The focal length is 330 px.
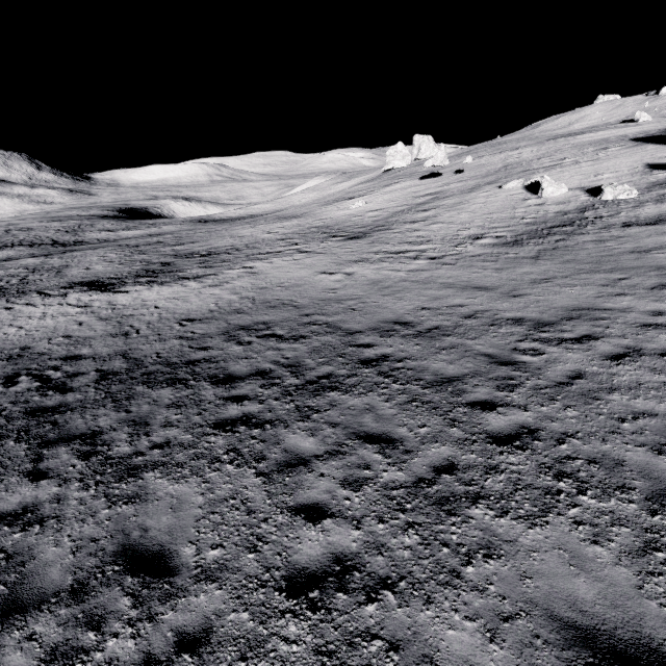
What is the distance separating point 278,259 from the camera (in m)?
25.0

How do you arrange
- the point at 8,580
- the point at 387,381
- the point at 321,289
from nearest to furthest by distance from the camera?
the point at 8,580 → the point at 387,381 → the point at 321,289

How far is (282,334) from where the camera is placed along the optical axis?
39.8 feet

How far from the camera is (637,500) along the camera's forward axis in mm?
4648

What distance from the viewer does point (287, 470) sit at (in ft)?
19.9

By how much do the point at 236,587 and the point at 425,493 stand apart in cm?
295

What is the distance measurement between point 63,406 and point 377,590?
9.59m

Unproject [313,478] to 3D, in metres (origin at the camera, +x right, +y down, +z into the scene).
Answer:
(-0.34, 2.54, 5.84)

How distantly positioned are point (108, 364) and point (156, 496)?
760cm

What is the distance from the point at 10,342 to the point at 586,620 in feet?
67.3

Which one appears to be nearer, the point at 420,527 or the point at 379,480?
the point at 420,527

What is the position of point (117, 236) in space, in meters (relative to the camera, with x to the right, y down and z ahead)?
(-41.91, -18.68, 64.62)

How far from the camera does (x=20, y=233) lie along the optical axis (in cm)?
7069

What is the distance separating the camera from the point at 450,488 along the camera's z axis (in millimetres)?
5266

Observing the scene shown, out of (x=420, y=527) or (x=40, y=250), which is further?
(x=40, y=250)

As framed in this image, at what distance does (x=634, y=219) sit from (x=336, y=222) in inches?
973

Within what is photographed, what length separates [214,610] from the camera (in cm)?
410

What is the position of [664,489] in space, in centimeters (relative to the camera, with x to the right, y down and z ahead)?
(470, 222, 473)

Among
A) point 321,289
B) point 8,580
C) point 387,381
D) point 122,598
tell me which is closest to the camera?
point 122,598

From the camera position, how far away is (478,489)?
517 cm

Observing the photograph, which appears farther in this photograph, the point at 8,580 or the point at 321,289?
the point at 321,289

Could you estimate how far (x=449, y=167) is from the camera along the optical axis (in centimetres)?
5009

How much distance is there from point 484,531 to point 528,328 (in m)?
6.87
